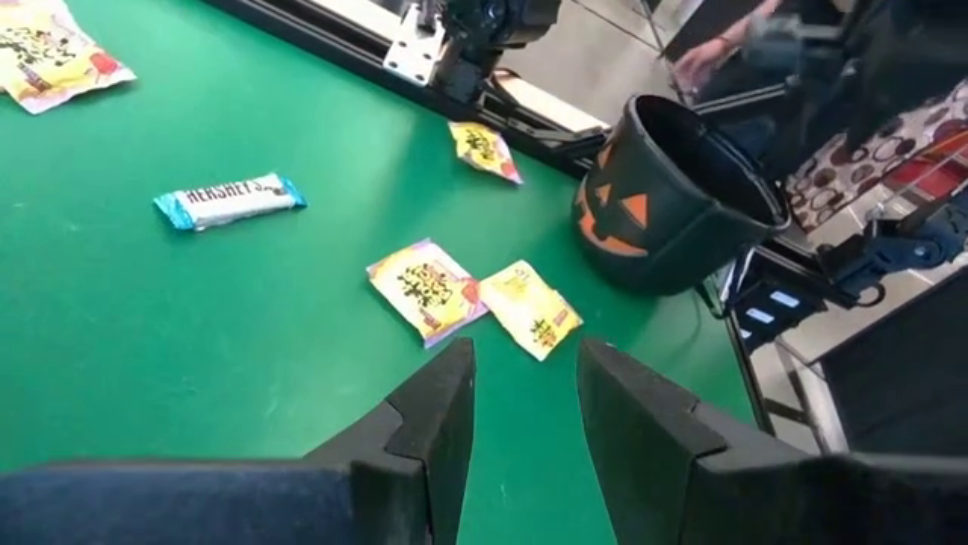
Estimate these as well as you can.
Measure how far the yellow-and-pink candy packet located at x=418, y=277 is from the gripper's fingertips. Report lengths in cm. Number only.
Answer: 26.9
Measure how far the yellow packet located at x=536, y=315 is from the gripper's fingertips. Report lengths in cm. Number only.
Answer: 29.4
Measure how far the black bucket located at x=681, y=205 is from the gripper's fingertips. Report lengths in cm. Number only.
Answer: 32.3
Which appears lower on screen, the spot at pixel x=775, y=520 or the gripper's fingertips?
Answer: the spot at pixel x=775, y=520
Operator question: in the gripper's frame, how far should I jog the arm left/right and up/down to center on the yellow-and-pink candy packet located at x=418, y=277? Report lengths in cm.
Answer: 6.3 left, then 7.2 down
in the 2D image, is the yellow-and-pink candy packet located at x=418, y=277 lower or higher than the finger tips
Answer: higher
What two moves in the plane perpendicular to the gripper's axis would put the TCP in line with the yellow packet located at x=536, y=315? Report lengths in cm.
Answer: 2.9 right, then 11.2 down
